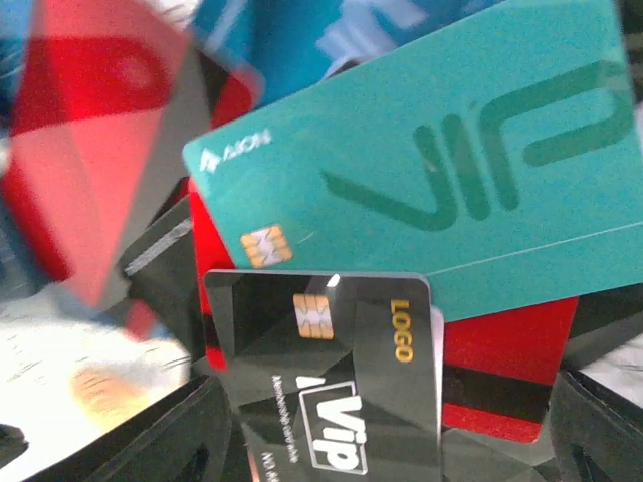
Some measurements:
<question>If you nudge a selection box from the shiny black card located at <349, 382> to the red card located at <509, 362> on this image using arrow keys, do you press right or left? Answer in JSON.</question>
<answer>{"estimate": "right"}</answer>
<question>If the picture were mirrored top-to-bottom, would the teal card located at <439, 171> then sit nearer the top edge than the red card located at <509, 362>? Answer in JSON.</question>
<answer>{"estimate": "no"}</answer>
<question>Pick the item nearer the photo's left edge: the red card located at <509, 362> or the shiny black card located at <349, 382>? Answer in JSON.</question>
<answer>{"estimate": "the shiny black card"}</answer>
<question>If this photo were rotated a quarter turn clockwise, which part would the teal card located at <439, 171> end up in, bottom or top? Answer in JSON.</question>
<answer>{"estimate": "bottom"}</answer>
